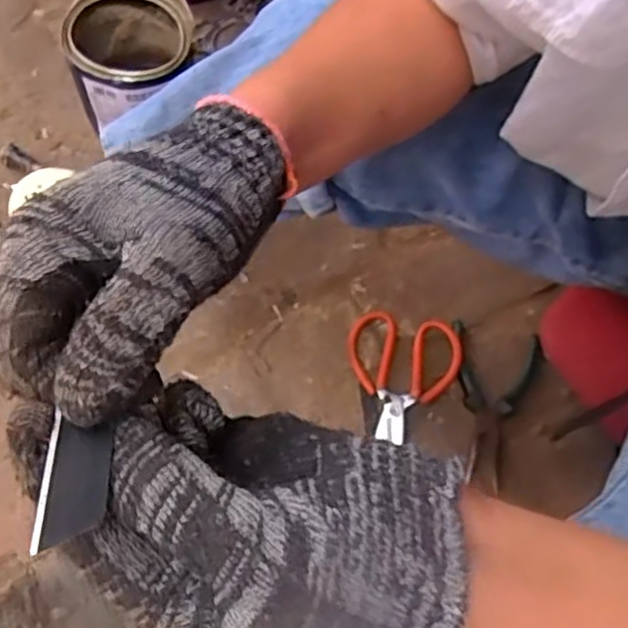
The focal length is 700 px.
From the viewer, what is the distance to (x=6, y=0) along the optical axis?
3.194ft

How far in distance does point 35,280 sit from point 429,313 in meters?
0.699

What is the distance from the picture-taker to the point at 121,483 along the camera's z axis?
19.2 cm

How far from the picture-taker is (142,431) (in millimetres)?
201

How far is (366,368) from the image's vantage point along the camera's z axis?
836mm

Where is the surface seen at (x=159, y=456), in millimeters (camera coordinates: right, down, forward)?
(-45, 40, 196)

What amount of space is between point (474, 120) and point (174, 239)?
1.041ft

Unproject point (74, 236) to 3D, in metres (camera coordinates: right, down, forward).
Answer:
(-0.075, -0.024, 0.206)

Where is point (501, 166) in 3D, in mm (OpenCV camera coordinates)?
(123, -101, 492)

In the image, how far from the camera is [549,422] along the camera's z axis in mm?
840

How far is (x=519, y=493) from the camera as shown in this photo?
81.7 centimetres

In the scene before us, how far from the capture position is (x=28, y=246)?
20.2 cm

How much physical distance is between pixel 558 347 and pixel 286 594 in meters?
0.643

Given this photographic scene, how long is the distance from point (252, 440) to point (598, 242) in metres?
0.386

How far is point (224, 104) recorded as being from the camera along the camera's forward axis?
9.83 inches

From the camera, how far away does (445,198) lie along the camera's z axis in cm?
51.2
